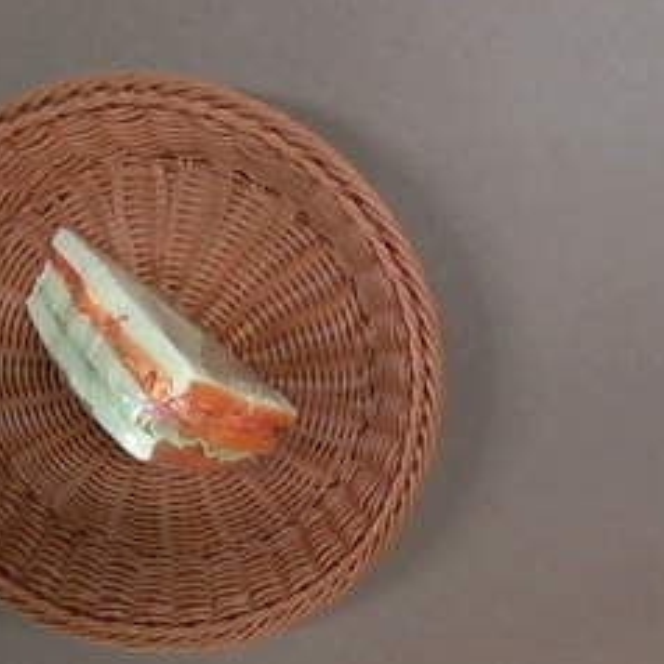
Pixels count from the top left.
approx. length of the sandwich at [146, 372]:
14.1 centimeters
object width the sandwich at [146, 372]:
6.7 centimeters
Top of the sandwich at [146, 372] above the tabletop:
11.1 centimeters
